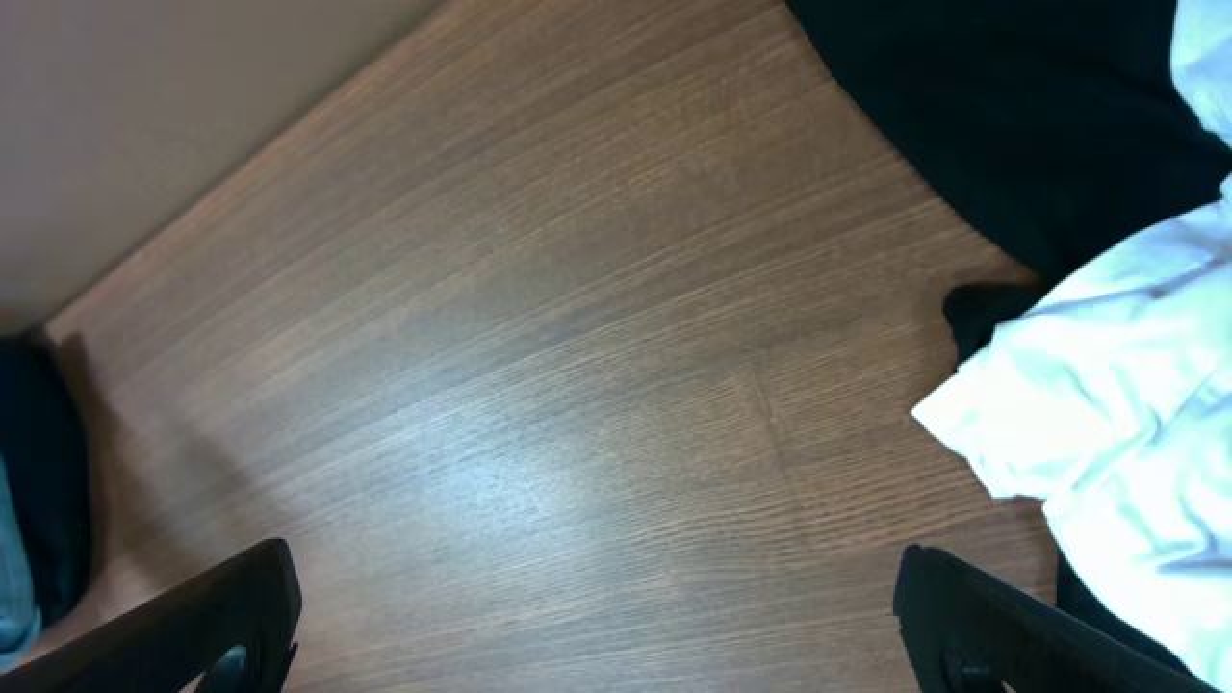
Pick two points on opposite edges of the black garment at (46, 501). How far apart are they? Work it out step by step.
True size ~ 24.2 cm
Edges: (37, 347), (54, 619)
Size in the image = sqrt((54 - 37)**2 + (619 - 347)**2) = 273 px
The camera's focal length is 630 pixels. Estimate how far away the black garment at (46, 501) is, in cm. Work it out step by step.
Depth = focal length * true size / size in the image = 630 * 24.2 / 273 = 55.8 cm
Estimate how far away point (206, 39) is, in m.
0.36
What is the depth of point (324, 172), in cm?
44.1
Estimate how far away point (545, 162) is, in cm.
36.6
